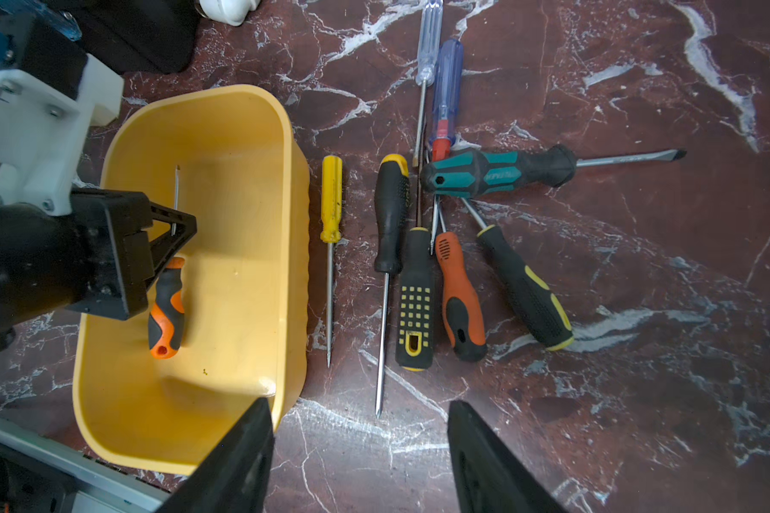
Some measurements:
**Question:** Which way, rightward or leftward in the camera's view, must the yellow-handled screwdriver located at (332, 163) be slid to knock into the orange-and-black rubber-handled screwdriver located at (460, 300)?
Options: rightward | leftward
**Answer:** rightward

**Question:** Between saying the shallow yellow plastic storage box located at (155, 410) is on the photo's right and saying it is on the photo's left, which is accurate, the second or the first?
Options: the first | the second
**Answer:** the second

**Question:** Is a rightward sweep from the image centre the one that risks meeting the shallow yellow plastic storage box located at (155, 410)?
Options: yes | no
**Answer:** no

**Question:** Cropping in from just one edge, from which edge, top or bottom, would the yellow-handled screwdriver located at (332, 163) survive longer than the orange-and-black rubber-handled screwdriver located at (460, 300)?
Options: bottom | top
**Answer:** bottom

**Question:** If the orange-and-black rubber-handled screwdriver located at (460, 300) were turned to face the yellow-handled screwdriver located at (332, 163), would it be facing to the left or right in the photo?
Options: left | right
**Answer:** left

